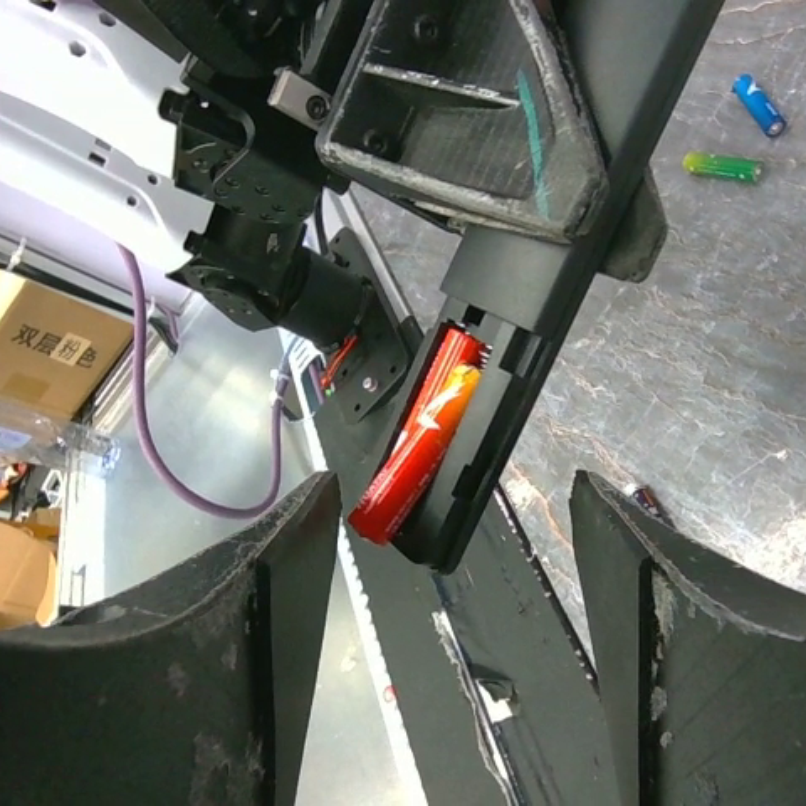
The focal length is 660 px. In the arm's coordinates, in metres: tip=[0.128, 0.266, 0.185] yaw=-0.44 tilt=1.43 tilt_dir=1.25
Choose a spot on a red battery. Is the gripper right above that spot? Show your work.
Red battery: pixel (423, 440)
Going straight down, the gripper lands at: (452, 484)
Error right in the picture ≈ 0.006 m, after correcting for the viewing angle (in raw pixels, the point is left of the landing spot)
Error up in the picture ≈ 0.004 m
Picture right, in the arm's axes = (cos(yaw), sin(yaw)) = (cos(-0.44), sin(-0.44)) = (0.905, -0.426)
Picture up, in the arm's axes = (-sin(yaw), cos(yaw)) = (0.426, 0.905)
Move = error right · picture right + error up · picture up = 0.006 · (0.905, -0.426) + 0.004 · (0.426, 0.905) = (0.007, 0.001) m
Goal = tip + move = (0.128, 0.266) + (0.007, 0.001) = (0.135, 0.267) m
Length of the move = √(0.007² + 0.001²) = 0.007 m
Lined up (within 0.02 m)? 0.007 < 0.02, so yes
